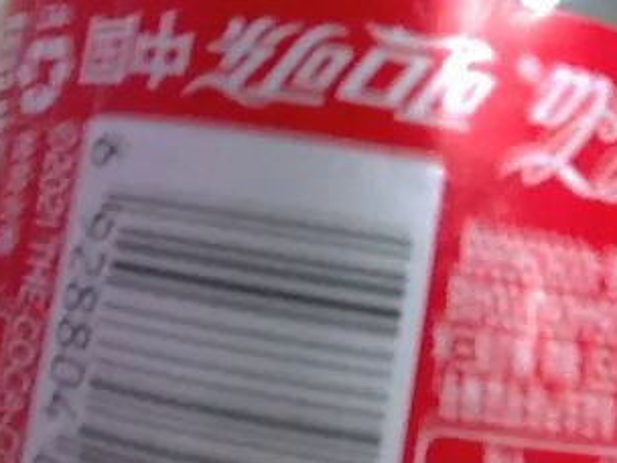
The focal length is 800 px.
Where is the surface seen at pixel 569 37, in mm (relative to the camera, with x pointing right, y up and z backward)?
(16, 12, -50)

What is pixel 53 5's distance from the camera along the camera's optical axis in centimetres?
5.4

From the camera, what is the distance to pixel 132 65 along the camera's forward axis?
0.049 m

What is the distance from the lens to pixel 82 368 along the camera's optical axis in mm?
48

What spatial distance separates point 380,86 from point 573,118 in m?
0.013

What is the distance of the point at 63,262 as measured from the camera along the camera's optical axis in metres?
0.050

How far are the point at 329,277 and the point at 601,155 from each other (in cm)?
1.9

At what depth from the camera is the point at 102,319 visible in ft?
0.158

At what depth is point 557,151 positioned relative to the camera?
0.050 m

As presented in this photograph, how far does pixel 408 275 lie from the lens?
4.7 cm

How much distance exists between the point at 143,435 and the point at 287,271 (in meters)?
0.013

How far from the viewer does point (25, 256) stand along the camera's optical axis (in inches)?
2.03

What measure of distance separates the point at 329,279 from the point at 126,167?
1.4 centimetres

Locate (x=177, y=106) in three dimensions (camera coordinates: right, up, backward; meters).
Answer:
(-0.008, 0.008, -0.048)
